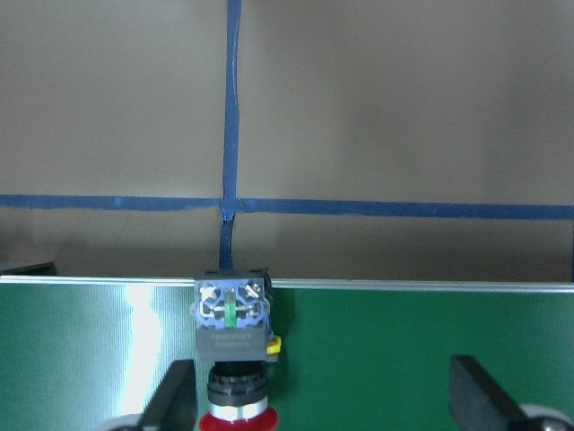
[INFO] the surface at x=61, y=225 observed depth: 0.299 m
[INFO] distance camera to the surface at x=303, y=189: 0.293 m
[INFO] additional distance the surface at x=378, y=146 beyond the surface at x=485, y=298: 0.073 m
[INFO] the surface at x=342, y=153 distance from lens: 0.292 m
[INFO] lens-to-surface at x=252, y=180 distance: 0.294 m
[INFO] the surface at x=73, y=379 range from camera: 0.228 m
